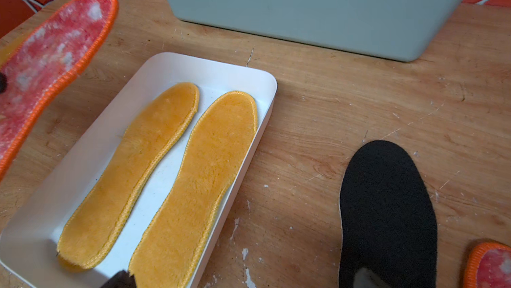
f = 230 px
If a tag for the gripper must sit beside it facing the yellow insole located at [167, 254], should it go on the gripper's left or right side?
A) right
B) left
B
To make the red-and-white mottled insole located at [57, 52]'s bounding box enclose the yellow insole located at [167, 254] as well, do you extend it on the right or left side?
A) left
B) right
B
Suppose the red-and-white mottled insole located at [57, 52] and the black insole located at [386, 206] swapped spots. In the image, which side of the red-and-white mottled insole located at [57, 52] would the black insole located at [386, 206] then be on: left or right?
A) left
B) right
A
